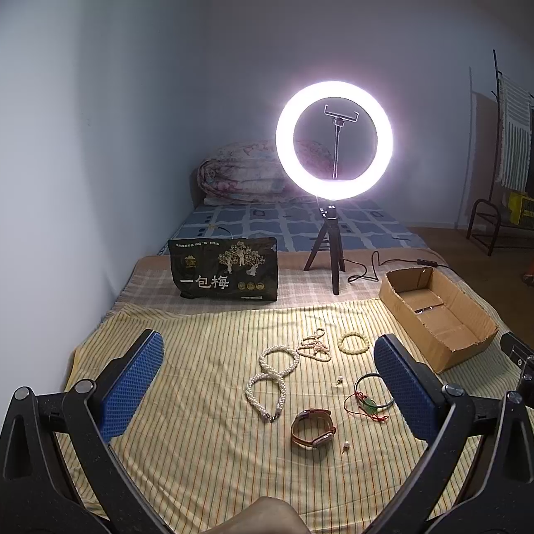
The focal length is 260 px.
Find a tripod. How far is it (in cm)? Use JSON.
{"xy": [332, 231], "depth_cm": 57.7}
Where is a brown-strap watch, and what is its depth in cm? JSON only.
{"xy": [313, 428], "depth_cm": 29.8}
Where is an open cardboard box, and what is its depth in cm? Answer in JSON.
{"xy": [437, 319], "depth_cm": 46.4}
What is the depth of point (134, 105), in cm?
58.7
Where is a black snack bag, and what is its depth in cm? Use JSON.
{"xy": [224, 269], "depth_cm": 54.5}
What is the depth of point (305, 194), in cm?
131.4
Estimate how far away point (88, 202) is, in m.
0.450
